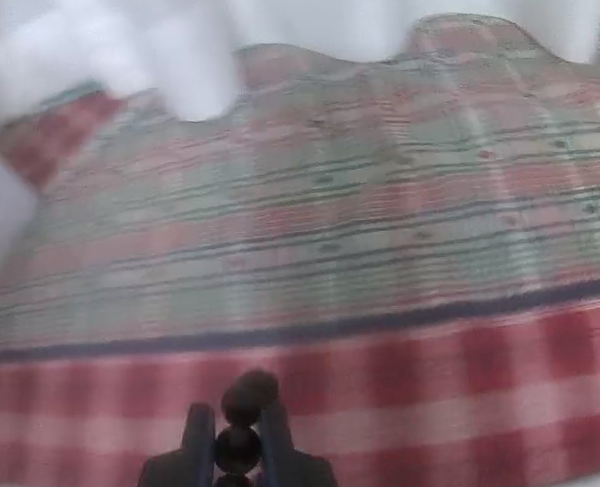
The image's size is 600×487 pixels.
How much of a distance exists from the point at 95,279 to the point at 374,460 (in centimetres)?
21.2

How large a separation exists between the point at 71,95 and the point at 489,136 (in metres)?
0.40

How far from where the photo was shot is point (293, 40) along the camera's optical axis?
36.7cm

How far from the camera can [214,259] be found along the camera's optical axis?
272 mm

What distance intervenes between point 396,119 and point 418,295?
130 mm

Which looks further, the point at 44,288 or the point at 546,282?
the point at 44,288

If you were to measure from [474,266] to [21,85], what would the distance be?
1.552ft

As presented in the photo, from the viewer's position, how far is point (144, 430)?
0.725 feet

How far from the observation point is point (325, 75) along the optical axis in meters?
0.34

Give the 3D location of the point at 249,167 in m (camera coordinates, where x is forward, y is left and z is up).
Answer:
(0.308, 0.034, 0.052)

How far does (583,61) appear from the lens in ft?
0.95

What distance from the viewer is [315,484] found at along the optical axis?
8.0 cm

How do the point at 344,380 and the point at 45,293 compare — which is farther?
the point at 45,293

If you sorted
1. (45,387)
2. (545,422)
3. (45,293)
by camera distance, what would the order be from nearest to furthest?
1. (545,422)
2. (45,387)
3. (45,293)

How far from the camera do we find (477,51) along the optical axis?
323 millimetres

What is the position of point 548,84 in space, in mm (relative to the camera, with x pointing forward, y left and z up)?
(290, -185, 120)

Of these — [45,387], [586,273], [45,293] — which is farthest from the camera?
[45,293]

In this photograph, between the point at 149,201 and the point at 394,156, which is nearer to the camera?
the point at 394,156

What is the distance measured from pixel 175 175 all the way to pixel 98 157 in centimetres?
9.5

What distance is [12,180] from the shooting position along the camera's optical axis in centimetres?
31.9

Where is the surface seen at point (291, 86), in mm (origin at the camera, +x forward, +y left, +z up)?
(344, 4, 122)

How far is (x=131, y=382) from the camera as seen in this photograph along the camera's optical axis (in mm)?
239

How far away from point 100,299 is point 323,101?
0.21 metres
